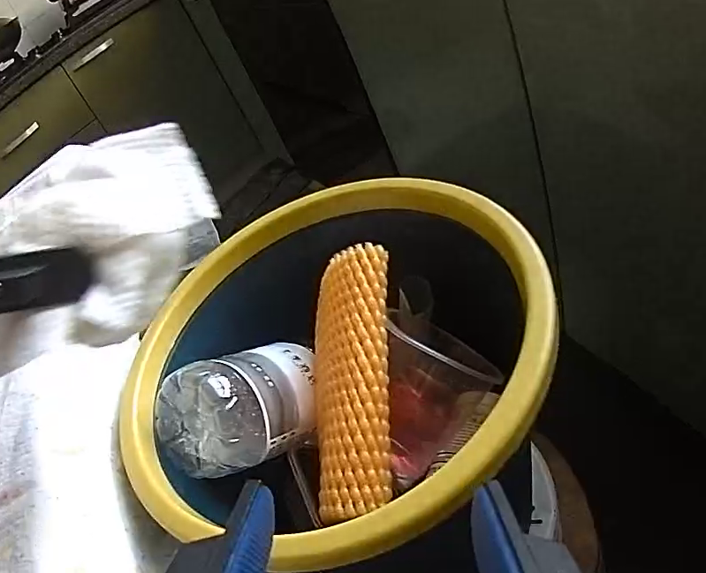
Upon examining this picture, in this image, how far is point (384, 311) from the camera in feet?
0.89

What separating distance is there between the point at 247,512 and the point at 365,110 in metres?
0.96

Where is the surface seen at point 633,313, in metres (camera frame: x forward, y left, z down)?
(0.669, -0.380, 0.028)

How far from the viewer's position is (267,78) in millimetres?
1286

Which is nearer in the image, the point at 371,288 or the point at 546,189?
the point at 371,288

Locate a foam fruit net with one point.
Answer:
[353, 383]

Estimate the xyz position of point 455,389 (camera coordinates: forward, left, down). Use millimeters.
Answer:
(270, -52, 52)

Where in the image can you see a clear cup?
(436, 375)

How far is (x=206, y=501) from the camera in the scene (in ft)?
0.81

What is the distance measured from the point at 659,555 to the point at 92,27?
5.877ft

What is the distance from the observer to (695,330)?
56.6cm

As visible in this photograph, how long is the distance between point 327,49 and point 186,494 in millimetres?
878

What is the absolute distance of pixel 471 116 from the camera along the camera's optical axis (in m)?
0.71

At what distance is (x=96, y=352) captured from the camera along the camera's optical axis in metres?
0.29

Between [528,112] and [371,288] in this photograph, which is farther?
[528,112]

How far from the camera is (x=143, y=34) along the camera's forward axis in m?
1.41

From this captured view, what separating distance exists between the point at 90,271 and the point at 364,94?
2.788ft

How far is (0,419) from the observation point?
23.4cm

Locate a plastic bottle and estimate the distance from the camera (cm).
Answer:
[233,415], 24.7 cm
